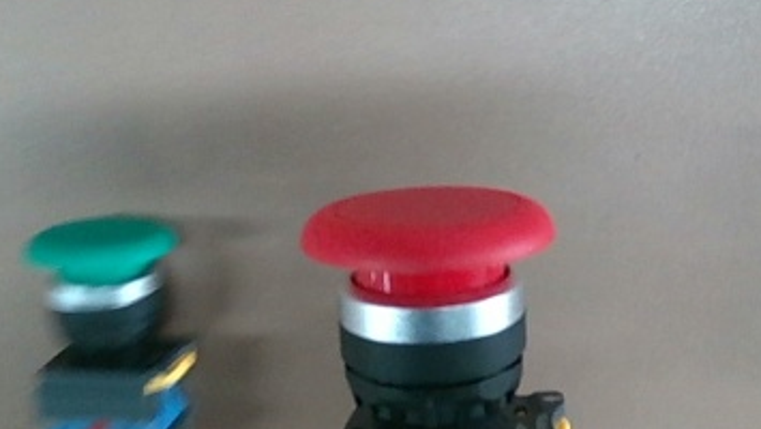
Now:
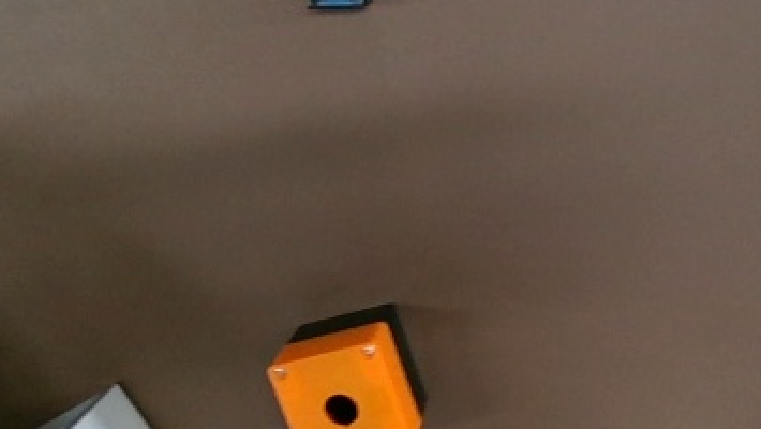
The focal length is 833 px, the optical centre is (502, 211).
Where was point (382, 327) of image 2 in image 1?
out of view
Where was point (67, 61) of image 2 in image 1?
out of view
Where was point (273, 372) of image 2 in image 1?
out of view
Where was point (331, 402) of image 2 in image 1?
out of view
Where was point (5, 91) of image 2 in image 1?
out of view
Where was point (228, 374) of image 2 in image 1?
out of view
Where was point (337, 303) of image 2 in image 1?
out of view
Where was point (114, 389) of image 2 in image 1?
out of view
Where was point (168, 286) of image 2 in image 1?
out of view
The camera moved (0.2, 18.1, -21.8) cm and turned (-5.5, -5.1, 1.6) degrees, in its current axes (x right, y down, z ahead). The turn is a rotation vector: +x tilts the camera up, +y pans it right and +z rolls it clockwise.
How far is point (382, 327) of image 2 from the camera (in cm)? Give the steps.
In image 1: out of view, so can't triangulate
Depth by eye ≈ 53.2 cm
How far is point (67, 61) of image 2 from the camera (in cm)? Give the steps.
In image 1: out of view, so can't triangulate
Depth by eye ≈ 53.0 cm
